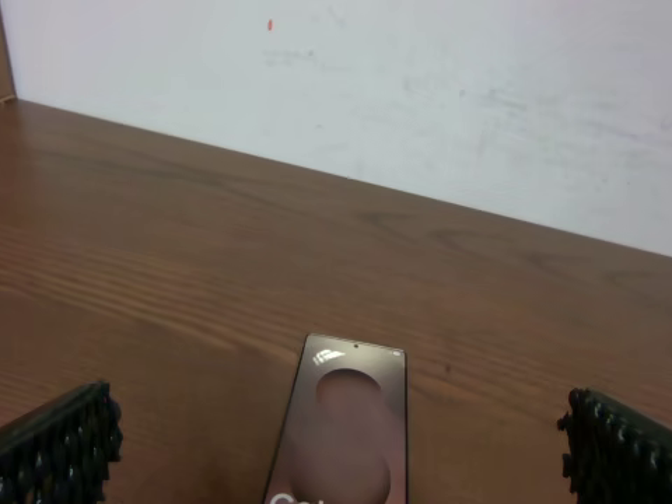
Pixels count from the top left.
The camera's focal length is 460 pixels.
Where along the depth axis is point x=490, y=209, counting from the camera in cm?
Roughly 61.1 cm.
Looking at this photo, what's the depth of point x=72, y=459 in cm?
Roughly 8.3 cm.
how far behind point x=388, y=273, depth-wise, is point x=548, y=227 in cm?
Roughly 16.2 cm.
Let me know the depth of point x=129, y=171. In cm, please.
Roughly 52.3 cm.
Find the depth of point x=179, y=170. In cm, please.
Roughly 55.0 cm.
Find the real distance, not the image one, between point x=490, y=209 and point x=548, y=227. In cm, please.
Roughly 8.1 cm.
